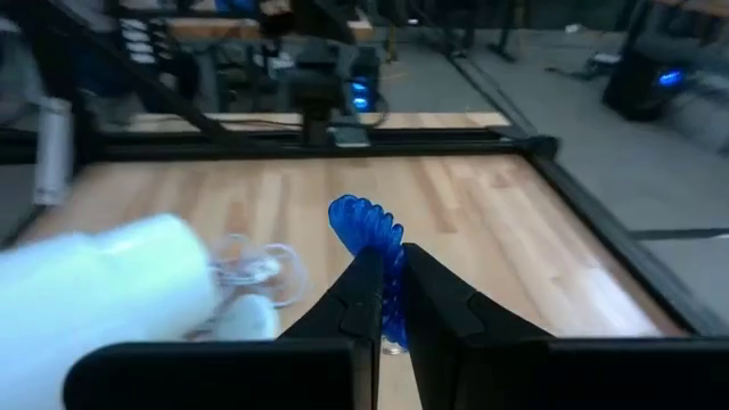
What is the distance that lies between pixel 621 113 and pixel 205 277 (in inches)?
144.24

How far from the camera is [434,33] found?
4.340 meters

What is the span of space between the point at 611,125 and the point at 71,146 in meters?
3.346

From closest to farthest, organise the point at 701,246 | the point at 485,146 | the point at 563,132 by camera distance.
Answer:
the point at 485,146 → the point at 701,246 → the point at 563,132

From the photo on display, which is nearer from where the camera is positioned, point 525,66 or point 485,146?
point 485,146

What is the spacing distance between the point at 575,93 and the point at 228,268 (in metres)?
3.832

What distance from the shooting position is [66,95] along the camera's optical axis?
1.712ft

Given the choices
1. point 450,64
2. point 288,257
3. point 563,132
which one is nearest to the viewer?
point 288,257

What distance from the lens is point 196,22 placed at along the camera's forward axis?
1427 mm

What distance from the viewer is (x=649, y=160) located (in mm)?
2448

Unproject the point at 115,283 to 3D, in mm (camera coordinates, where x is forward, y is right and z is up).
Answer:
(217, -146, -46)

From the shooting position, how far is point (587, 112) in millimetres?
3084

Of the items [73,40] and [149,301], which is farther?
[73,40]

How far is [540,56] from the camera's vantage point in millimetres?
4308

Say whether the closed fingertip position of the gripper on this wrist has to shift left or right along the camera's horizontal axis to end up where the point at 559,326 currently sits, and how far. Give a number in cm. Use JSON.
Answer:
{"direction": "right", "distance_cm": 19.0}

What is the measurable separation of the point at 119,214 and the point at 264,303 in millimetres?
299

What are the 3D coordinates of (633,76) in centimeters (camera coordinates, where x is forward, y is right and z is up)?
(293.1, 214.7, 101.4)

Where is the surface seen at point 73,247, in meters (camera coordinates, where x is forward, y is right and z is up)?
(0.219, -0.173, -0.026)

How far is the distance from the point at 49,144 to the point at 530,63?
4.588m

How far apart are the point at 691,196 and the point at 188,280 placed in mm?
2752

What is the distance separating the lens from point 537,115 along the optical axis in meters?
2.973

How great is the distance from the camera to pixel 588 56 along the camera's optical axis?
4148 mm

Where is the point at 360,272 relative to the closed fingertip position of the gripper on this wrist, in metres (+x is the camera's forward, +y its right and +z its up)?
(-0.024, -0.011, 0.003)

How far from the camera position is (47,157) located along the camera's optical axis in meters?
0.506

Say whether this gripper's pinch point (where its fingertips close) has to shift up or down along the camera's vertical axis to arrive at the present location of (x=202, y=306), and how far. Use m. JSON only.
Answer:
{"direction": "down", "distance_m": 0.053}

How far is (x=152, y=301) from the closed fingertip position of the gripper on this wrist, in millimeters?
190

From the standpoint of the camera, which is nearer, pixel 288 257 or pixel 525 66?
pixel 288 257
